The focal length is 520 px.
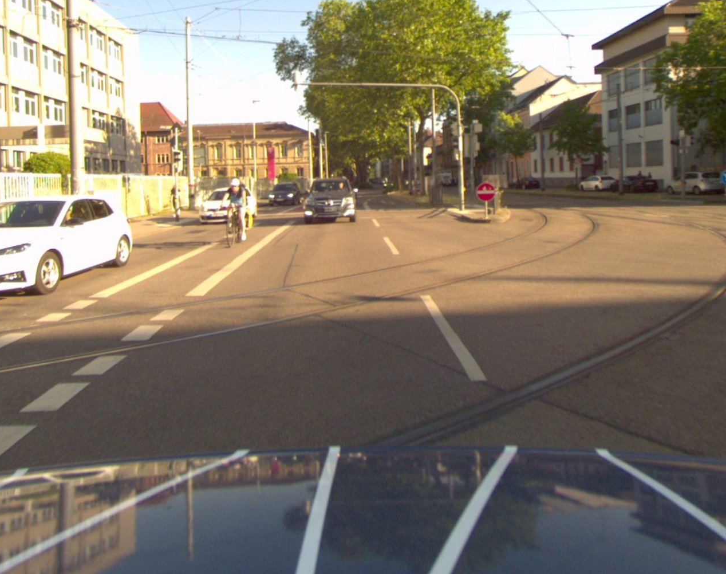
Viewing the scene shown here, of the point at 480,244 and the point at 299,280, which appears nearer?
the point at 299,280

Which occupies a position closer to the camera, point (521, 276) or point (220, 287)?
point (220, 287)

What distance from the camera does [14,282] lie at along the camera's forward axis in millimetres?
6786

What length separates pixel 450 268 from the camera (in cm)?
1013

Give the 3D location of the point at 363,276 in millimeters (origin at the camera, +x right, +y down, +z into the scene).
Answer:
(-35, -217, 9391)

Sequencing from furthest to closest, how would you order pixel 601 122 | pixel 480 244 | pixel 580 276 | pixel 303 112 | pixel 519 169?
1. pixel 519 169
2. pixel 601 122
3. pixel 303 112
4. pixel 480 244
5. pixel 580 276

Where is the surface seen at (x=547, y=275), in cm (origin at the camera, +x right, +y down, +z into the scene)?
(309, -24, 913)

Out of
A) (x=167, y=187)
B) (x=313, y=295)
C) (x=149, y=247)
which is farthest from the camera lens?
(x=167, y=187)

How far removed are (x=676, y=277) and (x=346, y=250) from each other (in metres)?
6.22

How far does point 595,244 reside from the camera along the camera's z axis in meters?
13.0

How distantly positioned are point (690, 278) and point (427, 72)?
22472mm

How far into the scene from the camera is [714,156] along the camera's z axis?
45.0m

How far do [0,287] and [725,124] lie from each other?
3903 centimetres

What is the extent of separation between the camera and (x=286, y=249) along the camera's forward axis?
40.4 ft

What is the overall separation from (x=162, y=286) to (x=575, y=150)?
50.3 m

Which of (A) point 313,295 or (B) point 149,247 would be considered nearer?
(A) point 313,295

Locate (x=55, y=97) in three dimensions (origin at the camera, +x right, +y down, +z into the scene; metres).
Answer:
(-29.03, -17.61, 45.07)

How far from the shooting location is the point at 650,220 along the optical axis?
1898 centimetres

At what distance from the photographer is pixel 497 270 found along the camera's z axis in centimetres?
985

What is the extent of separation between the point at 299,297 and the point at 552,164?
6845 cm

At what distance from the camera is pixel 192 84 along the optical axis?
2803cm

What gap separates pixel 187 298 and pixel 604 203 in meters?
28.4

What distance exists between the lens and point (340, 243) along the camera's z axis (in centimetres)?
1309
